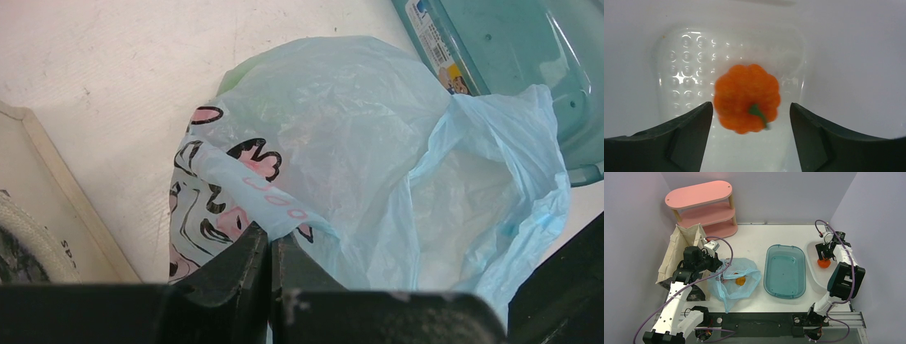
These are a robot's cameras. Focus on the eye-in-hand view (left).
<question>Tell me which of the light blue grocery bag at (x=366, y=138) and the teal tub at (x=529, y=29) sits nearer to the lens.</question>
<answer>The light blue grocery bag, it seems.</answer>
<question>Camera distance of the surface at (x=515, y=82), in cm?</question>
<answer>The surface at (x=515, y=82) sits about 44.3 cm away.</answer>
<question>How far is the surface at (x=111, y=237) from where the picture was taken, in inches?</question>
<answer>Estimated at 12.7 in.</answer>
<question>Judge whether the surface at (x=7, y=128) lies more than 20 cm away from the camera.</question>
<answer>Yep.</answer>
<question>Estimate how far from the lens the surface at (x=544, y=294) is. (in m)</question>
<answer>Depth: 0.403 m.</answer>
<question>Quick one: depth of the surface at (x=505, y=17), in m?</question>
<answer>Its depth is about 0.456 m.</answer>
